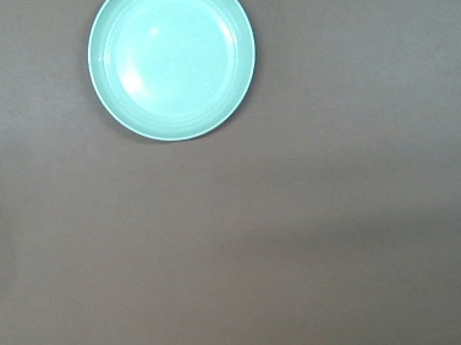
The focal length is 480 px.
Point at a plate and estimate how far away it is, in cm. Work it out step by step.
Pixel: (173, 42)
Edges: (88, 53), (254, 53)
Size in the image = 254 - 88 = 166 px
Physical size ≈ 19.9 cm
Depth = focal length × physical size / size in the image = 480 × 19.9 / 166 = 57.5 cm
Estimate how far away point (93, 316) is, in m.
0.65
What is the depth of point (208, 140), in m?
0.60
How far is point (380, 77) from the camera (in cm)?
58.5
